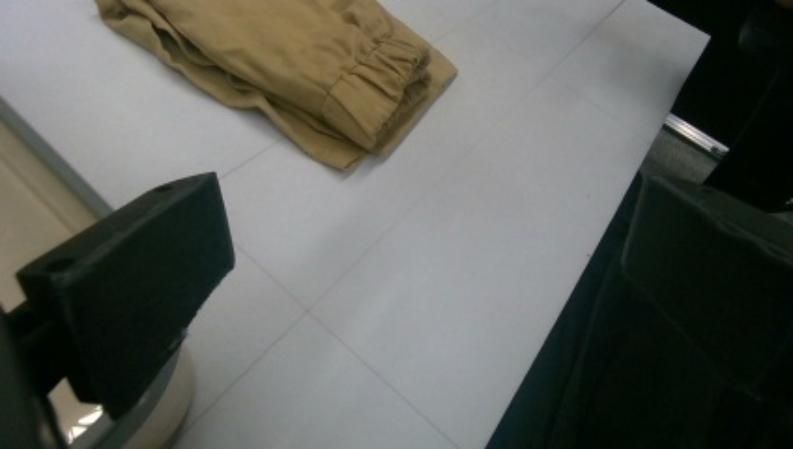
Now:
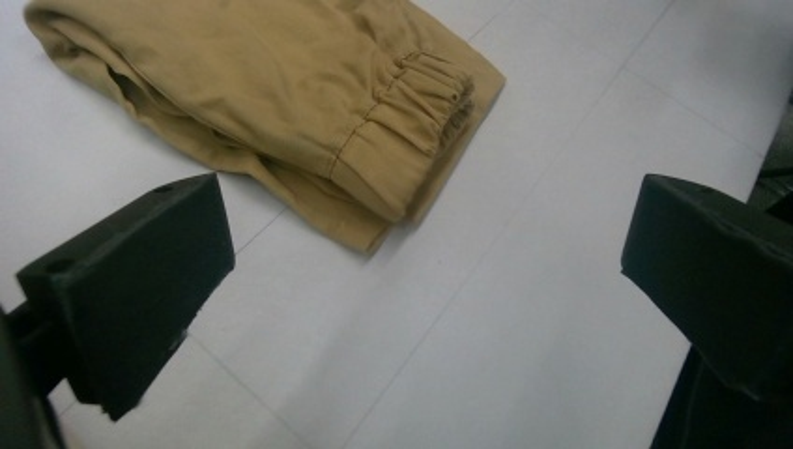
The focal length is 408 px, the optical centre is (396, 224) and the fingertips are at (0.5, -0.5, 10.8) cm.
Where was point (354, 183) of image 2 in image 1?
[339, 113]
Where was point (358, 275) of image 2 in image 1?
[337, 186]
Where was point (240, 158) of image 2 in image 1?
[250, 98]
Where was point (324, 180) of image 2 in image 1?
[315, 118]
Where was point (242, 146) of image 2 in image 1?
[253, 88]
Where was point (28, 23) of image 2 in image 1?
out of view
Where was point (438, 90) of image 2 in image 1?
[404, 56]
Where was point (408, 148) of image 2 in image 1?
[380, 94]
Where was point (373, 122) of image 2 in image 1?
[355, 75]
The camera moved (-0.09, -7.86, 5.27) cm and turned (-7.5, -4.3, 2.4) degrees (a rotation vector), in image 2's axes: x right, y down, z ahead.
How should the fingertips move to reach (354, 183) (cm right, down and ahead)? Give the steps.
In image 1: (339, 113)
Lens distortion: small
Without the rotation = (339, 113) rotated by (7.5, 4.3, -2.4) degrees = (362, 56)
Parallax in y = 56 - 183 = -127 px
Pixels from centre = 56 - 224 = -168 px
Depth = (focal length * move down - pixels from centre * move ahead) / parallax = (408 * (-7.86) - (-168) * 5.27) / (-127) = (-3206.88 - (-885.36)) / (-127) = -2321.52 / (-127) = 18.3 cm
Right of the camera = (x - centre x) * depth / focal length = (354 - 396) * 18.3 / 408 = -1.9 cm
Down from the camera = (y - centre y) * depth / focal length = (183 - 224) * 18.3 / 408 = -1.8 cm
From the fingertips = (right, down, depth) - fingertips = (-1.9, -1.8, 18.3) - (0.5, -0.5, 10.8) = (-2.4, -1.3, 7.5) cm
Between the fingers? no
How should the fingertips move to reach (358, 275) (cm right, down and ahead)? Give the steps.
In image 1: (337, 186)
Lens distortion: small
Without the rotation = (337, 186) rotated by (7.5, 4.3, -2.4) degrees = (364, 134)
Parallax in y = 134 - 275 = -141 px
Pixels from centre = 134 - 224 = -90 px
Depth = (focal length * move down - pixels from centre * move ahead) / parallax = (408 * (-7.86) - (-90) * 5.27) / (-141) = (-3206.88 - (-474.3)) / (-141) = -2732.58 / (-141) = 19.4 cm
Right of the camera = (x - centre x) * depth / focal length = (358 - 396) * 19.4 / 408 = -1.8 cm
Down from the camera = (y - centre y) * depth / focal length = (275 - 224) * 19.4 / 408 = 2.4 cm
From the fingertips = (right, down, depth) - fingertips = (-1.8, 2.4, 19.4) - (0.5, -0.5, 10.8) = (-2.3, 2.9, 8.6) cm
Between the fingers? no
